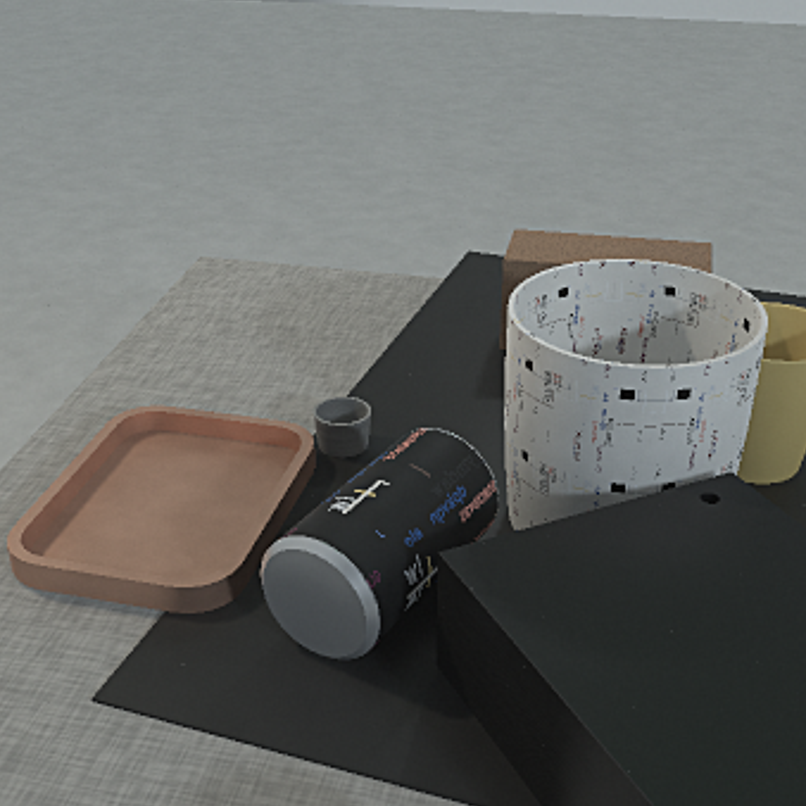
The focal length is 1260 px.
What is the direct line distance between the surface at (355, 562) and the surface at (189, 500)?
18 cm
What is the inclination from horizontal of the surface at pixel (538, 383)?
89 deg
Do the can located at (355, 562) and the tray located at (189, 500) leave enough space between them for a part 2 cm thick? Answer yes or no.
yes
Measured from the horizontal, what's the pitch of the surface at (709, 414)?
89 deg
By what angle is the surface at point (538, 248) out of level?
1 deg
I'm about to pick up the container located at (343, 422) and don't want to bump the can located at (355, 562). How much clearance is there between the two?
7 cm
